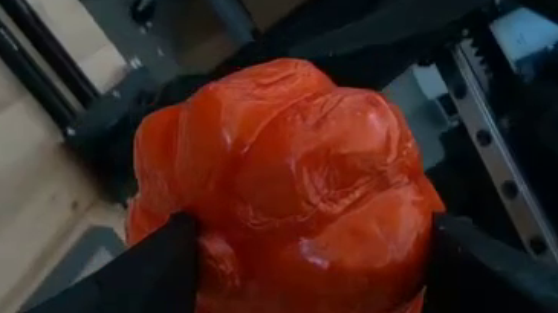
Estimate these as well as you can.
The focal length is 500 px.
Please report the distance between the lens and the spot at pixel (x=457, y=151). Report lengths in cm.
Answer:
It's about 19.1 centimetres away.
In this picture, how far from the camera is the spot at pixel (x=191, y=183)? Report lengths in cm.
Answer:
Roughly 10.2 centimetres from the viewpoint.
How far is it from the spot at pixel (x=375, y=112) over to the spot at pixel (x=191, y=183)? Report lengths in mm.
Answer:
It's about 41 millimetres.
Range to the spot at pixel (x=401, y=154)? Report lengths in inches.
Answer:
It's roughly 4.0 inches from the lens.
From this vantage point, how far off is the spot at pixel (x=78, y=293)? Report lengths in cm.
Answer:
That's 6.8 centimetres.
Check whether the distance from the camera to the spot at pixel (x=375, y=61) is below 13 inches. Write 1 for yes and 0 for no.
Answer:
1
